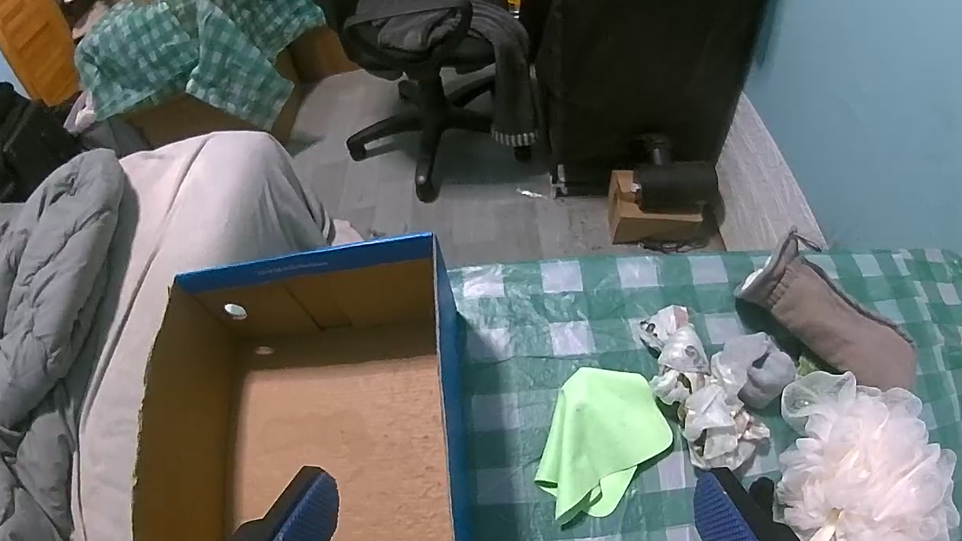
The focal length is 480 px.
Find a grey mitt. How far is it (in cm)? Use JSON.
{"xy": [831, 319], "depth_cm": 33.9}
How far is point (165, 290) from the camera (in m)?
0.76
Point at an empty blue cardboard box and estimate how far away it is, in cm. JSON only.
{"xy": [450, 436], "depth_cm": 28.1}
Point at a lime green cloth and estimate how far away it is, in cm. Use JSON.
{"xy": [603, 436], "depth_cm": 34.0}
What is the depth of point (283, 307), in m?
0.37
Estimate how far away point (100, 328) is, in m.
0.72
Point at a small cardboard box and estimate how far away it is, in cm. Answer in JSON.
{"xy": [650, 228], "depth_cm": 125.0}
